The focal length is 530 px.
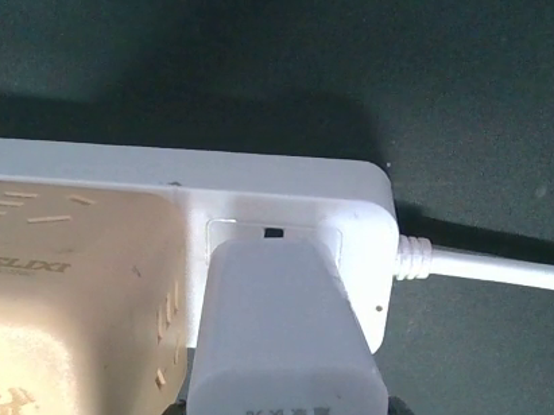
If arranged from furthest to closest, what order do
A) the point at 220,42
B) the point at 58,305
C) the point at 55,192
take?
the point at 220,42, the point at 55,192, the point at 58,305

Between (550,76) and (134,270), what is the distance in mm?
116

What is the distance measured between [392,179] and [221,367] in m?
0.097

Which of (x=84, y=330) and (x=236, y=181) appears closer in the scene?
(x=84, y=330)

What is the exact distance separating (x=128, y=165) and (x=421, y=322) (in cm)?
10.4

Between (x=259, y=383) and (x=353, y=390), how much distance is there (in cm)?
1.3

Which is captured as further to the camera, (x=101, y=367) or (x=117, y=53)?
(x=117, y=53)

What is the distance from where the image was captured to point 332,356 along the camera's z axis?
0.245 feet

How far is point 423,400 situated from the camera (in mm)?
183

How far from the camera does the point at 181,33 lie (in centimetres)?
14.5

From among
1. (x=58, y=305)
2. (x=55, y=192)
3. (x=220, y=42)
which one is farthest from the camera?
(x=220, y=42)

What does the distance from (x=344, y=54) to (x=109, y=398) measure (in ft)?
0.338

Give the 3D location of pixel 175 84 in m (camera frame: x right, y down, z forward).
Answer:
(-0.028, -0.034, 0.150)

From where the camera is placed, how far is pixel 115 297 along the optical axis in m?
0.085

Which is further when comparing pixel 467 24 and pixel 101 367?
pixel 467 24

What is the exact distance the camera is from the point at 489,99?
143mm

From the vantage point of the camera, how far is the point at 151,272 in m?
0.101

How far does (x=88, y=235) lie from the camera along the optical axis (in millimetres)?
96

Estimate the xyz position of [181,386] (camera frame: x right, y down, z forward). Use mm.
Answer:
(-24, 45, 130)

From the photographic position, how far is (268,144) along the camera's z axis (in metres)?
0.154

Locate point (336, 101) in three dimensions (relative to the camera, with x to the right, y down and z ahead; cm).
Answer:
(1.6, -2.9, 14.8)

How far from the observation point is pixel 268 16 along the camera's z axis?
141mm

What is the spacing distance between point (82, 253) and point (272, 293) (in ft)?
0.110
